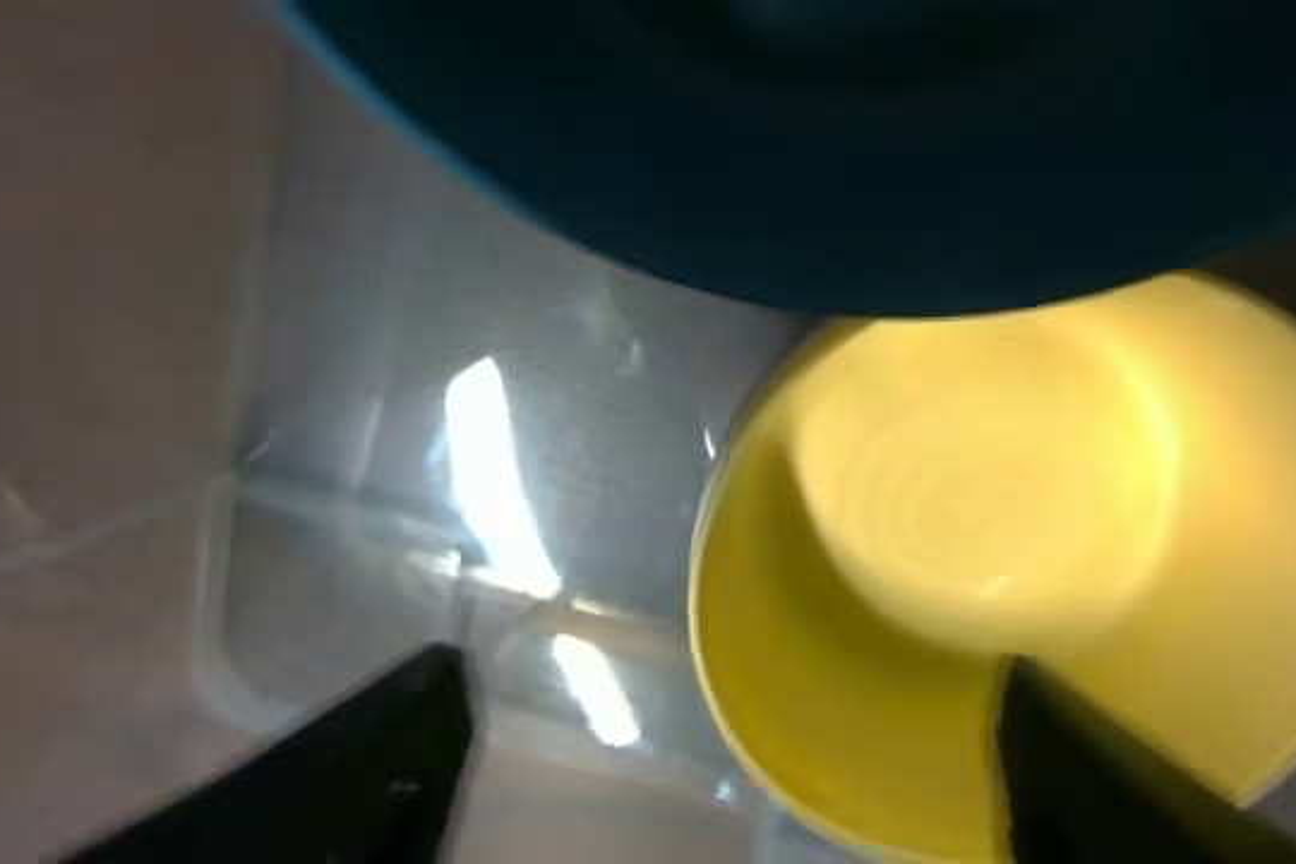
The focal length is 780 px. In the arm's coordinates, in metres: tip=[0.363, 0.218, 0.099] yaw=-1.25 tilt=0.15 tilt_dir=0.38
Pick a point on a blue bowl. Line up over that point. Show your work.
Blue bowl: at (925, 145)
Where the gripper would land: (728, 448)
Offset right in the picture: about 0.036 m
Offset up in the picture: about 0.069 m
Picture right, in the arm's axes = (cos(yaw), sin(yaw)) = (cos(-1.25), sin(-1.25)) = (0.315, -0.949)
Picture up, in the arm's axes = (-sin(yaw), cos(yaw)) = (0.949, 0.315)
Move = offset right * picture right + offset up * picture up = 0.036 * (0.315, -0.949) + 0.069 * (0.949, 0.315) = (0.077, -0.012) m
Target = tip + move = (0.363, 0.218) + (0.077, -0.012) = (0.440, 0.206) m
Distance to move = sqrt(0.077^2 + (-0.012)^2) = 0.078 m
Already lined up (within 0.02 m)? 0.078 >= 0.02, so no
